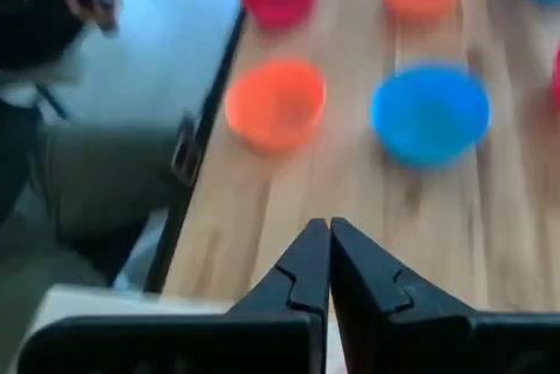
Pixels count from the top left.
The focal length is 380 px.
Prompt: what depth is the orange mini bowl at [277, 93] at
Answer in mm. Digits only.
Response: 487

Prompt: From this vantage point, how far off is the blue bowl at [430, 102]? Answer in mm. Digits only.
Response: 442

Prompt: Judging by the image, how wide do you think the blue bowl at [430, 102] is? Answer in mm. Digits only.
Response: 121

